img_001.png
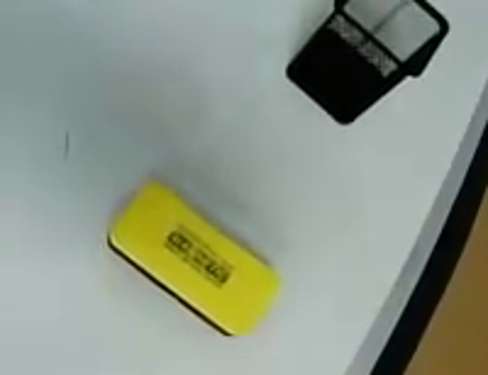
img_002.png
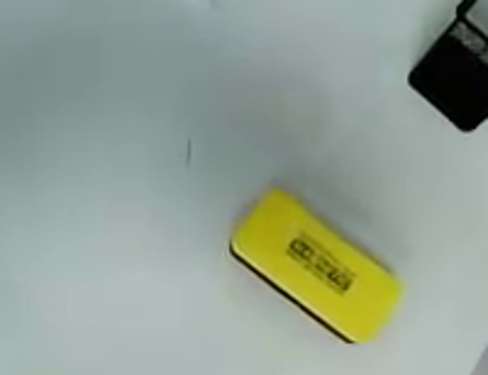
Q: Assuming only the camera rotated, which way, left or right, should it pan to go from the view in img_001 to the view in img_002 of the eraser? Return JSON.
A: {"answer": "left"}
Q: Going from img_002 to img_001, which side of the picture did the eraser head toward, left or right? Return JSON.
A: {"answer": "left"}
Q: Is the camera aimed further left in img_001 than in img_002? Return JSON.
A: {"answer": "no"}
